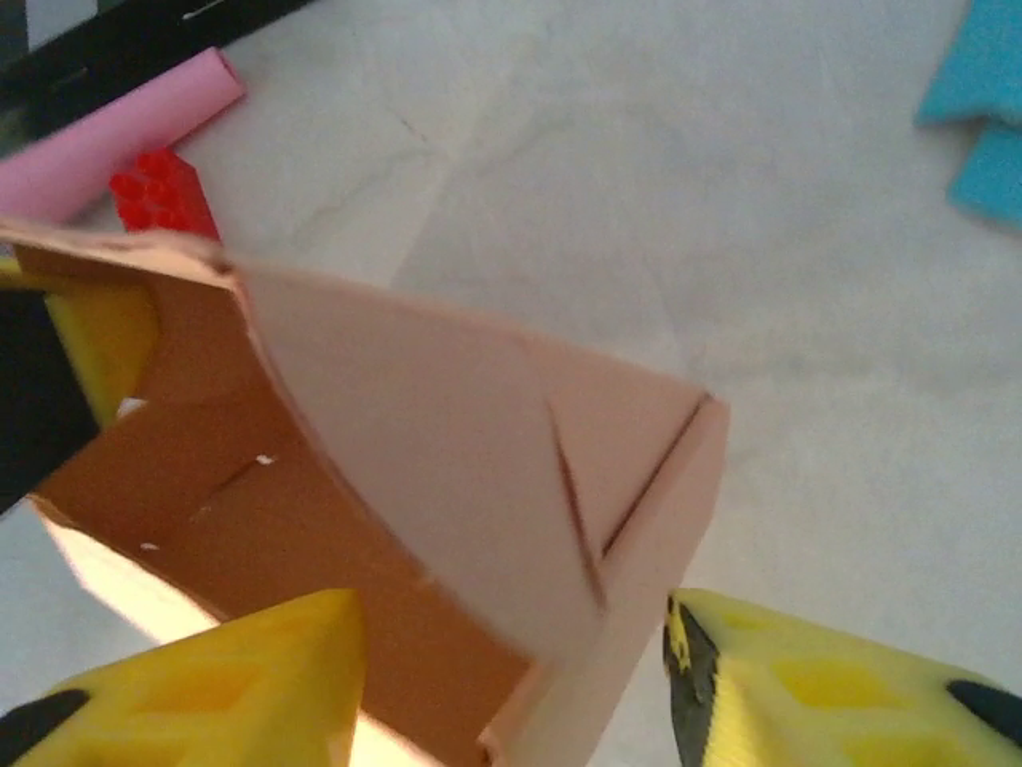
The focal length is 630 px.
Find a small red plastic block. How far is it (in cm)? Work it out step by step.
Pixel: (157, 195)
Endpoints: (121, 218), (202, 189)
Apparent size = sqrt((202 - 121)^2 + (218 - 189)^2) = 86 px
Real size ≈ 3.6 cm
Depth = focal length * real size / apparent size = 630 * 3.6 / 86 = 26.4 cm
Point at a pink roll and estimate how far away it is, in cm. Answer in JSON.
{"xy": [58, 174], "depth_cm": 27.8}
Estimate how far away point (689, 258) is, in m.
0.22
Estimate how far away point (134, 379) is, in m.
0.16
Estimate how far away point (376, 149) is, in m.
0.26
